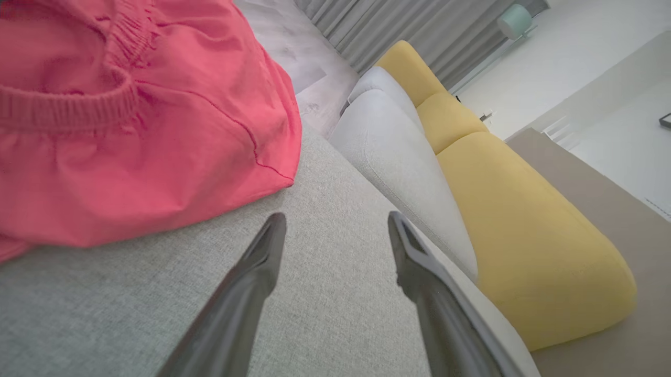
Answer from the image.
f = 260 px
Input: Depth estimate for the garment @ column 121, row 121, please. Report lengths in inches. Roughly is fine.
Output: The depth is 5 inches.
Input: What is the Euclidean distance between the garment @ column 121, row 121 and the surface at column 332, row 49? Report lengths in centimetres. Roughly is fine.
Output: Estimated: 341 centimetres.
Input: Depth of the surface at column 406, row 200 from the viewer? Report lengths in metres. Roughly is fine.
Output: The camera is 0.66 metres from the surface at column 406, row 200.
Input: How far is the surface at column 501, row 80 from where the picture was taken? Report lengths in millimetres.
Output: 2410 millimetres or so.
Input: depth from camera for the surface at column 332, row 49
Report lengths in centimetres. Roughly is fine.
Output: About 304 centimetres.
